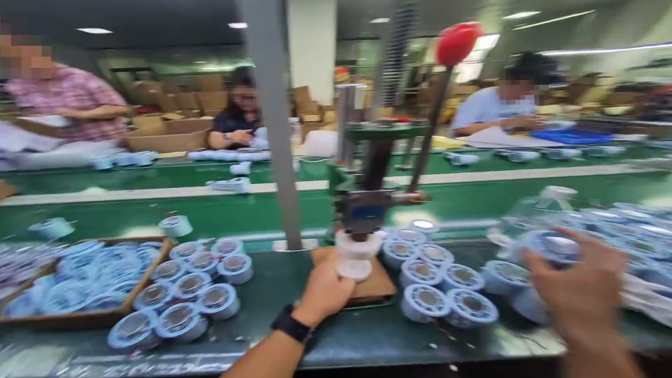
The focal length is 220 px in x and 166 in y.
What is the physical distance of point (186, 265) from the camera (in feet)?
1.15

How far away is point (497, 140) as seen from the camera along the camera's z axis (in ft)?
4.52

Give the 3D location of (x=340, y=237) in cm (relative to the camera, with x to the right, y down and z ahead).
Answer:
(0.5, 9.8, 32.8)

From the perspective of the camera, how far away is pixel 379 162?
0.23 metres

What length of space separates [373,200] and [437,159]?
0.99 m

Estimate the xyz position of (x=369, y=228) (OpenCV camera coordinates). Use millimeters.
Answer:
(43, 70, 294)

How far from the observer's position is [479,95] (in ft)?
5.18

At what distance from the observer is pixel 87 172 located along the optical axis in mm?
880

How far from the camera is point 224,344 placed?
29.1 centimetres

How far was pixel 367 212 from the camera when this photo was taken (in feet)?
0.90

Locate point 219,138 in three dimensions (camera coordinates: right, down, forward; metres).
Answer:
(-0.671, -0.381, 1.170)

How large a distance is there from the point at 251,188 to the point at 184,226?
27.8cm

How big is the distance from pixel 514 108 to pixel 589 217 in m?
1.30

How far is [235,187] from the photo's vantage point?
2.341 feet

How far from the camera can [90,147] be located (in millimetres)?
965
